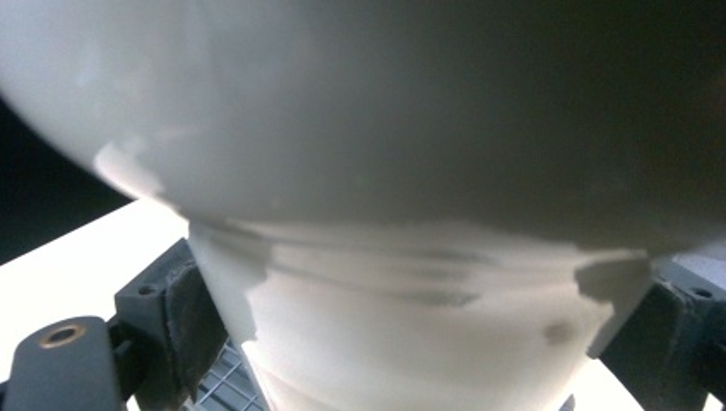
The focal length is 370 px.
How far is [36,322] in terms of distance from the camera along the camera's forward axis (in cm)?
35.1

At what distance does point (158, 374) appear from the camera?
6.8cm

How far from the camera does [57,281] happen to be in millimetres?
396

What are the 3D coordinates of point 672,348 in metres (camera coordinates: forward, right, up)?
(0.065, 0.055, -0.025)

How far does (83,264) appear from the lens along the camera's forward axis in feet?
1.378

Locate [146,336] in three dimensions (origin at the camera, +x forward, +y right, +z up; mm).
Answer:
(66, -39, -23)

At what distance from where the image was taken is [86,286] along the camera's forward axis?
390mm

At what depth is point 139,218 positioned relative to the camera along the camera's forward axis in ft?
1.628

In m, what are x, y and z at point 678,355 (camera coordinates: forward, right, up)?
(0.065, 0.056, -0.026)

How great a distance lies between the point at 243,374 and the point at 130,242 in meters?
0.279

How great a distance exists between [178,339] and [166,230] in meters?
0.456

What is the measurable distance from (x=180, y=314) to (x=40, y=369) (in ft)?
0.066

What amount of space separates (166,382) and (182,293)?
0.016 metres

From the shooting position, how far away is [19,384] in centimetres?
5.2

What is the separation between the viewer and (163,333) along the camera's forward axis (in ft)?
0.215

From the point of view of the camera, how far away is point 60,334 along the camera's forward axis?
62 mm
